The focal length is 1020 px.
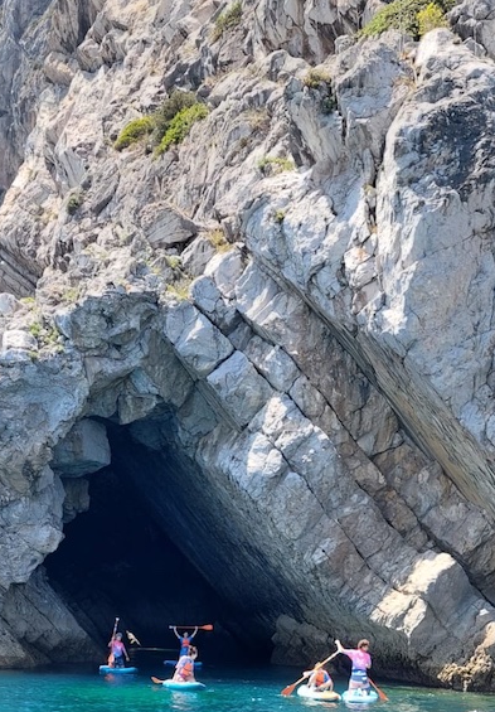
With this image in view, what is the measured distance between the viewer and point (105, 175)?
42402 mm

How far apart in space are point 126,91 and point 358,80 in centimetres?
1909

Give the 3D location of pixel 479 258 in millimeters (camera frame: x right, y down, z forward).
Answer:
(6371, -2664, 28039)

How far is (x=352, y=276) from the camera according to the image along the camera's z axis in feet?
97.5

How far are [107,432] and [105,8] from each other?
23934mm

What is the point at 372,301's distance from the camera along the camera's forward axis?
29015 mm

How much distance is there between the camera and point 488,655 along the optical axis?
28.6 m

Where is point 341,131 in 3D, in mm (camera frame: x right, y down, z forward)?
(2892, -6855, 31346)

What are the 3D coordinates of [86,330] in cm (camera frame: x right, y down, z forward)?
(-528, -82, 3358)

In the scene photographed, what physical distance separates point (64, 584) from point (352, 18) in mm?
26812

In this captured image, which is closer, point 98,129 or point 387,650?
point 387,650

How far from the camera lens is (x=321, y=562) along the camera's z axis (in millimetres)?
31321

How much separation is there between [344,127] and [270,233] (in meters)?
3.96

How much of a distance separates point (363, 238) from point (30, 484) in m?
13.8

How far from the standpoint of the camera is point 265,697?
27930 millimetres

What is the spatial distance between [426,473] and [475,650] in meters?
5.57

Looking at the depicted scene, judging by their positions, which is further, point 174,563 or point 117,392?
point 174,563

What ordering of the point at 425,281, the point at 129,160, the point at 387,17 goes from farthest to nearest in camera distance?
the point at 129,160 > the point at 387,17 > the point at 425,281

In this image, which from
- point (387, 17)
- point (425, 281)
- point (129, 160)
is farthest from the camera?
point (129, 160)

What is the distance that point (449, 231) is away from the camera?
27895 mm

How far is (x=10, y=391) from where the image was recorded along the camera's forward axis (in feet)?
109

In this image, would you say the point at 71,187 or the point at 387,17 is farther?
the point at 71,187

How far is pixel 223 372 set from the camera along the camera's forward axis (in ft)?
107
